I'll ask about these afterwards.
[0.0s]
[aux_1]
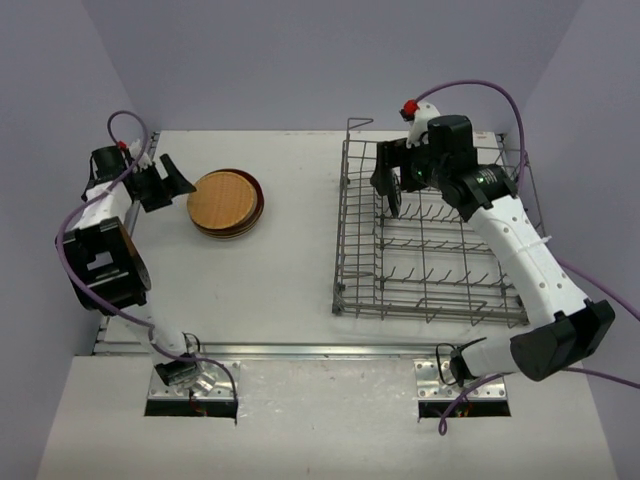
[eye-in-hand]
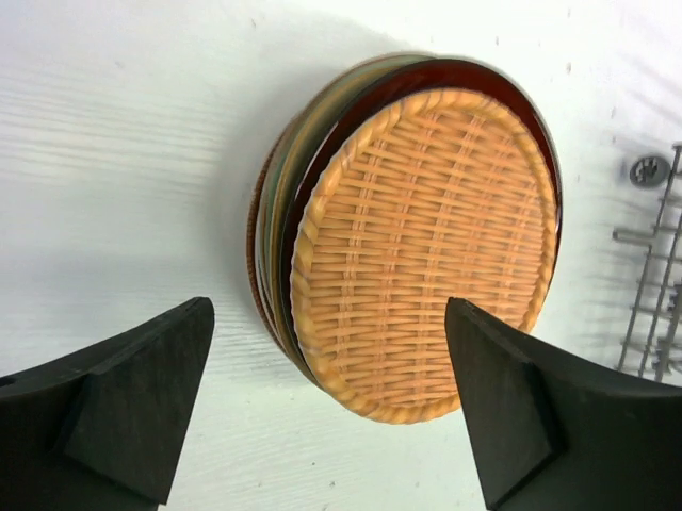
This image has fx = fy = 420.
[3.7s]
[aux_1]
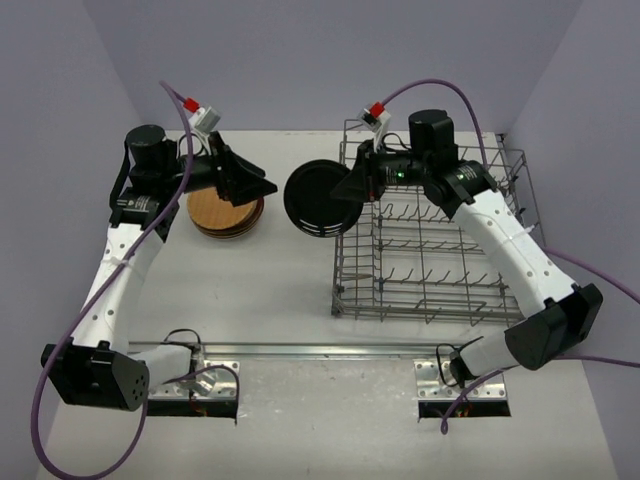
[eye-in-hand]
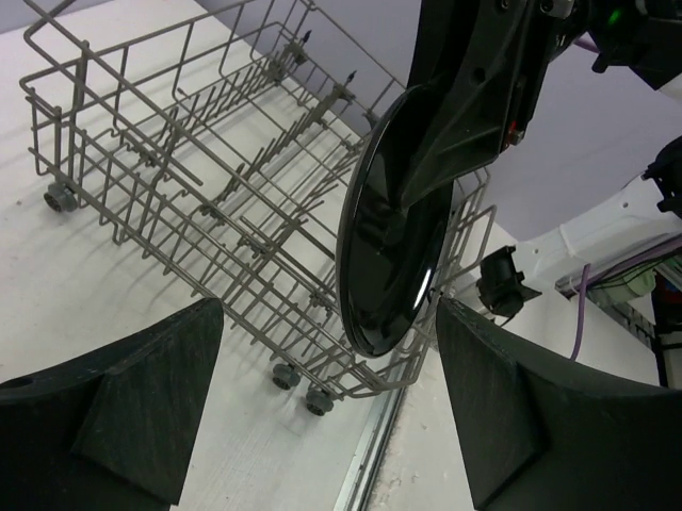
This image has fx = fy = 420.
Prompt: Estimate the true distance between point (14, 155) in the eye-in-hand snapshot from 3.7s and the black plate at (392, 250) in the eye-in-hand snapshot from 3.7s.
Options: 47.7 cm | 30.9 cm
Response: 47.7 cm

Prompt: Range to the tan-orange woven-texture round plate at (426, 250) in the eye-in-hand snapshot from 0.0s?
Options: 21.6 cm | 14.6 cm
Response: 21.6 cm

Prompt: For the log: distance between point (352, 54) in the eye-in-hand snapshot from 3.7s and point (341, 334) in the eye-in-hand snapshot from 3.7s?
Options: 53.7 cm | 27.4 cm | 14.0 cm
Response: 53.7 cm

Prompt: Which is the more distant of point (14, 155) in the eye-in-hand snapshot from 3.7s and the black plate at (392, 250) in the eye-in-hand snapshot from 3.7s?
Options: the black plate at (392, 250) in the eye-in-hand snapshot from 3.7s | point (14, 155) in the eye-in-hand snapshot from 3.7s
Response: point (14, 155) in the eye-in-hand snapshot from 3.7s

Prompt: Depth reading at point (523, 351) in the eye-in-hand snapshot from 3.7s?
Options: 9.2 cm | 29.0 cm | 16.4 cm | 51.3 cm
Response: 9.2 cm

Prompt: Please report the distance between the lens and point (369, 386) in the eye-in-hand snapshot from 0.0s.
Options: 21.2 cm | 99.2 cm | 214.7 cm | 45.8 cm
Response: 21.2 cm

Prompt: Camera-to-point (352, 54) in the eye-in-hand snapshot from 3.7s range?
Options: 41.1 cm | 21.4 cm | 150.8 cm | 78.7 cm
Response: 78.7 cm

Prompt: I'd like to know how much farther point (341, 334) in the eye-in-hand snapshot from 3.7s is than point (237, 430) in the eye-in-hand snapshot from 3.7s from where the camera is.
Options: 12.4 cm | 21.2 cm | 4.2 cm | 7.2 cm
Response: 12.4 cm

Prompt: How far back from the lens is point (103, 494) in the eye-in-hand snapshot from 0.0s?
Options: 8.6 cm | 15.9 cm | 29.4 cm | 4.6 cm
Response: 8.6 cm

